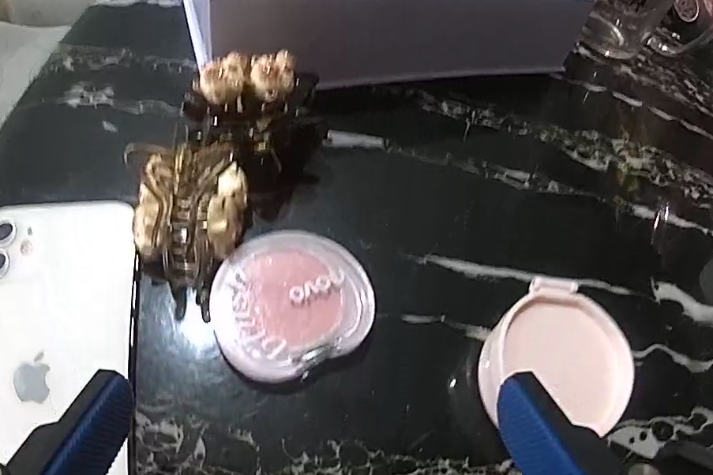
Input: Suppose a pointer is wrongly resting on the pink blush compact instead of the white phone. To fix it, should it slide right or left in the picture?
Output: left
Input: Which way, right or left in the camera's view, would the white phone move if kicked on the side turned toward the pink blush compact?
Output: left
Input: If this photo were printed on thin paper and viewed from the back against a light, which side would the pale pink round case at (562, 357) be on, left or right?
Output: left
